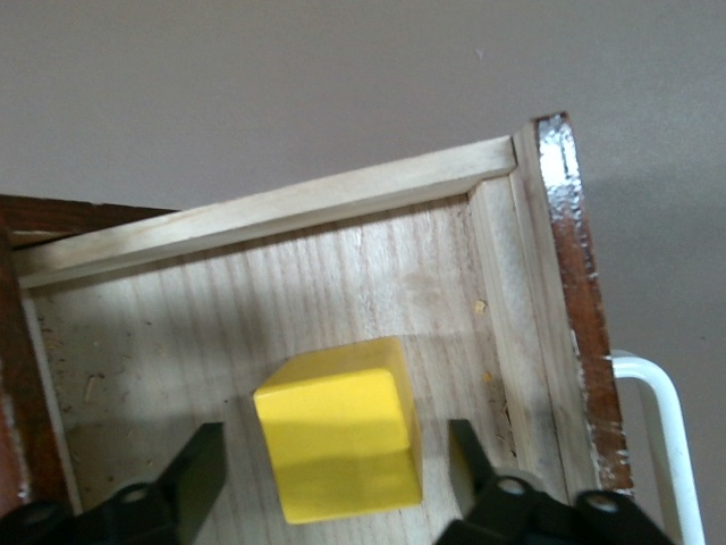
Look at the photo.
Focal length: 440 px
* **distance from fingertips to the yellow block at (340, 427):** 0.025 m
